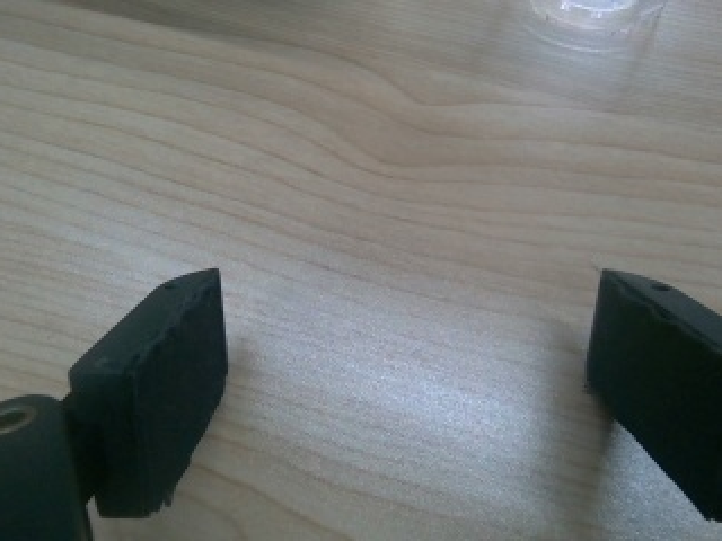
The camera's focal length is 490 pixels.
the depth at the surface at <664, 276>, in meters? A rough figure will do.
0.11 m
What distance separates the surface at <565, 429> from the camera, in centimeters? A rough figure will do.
10 cm
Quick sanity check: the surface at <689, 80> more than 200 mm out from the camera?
No
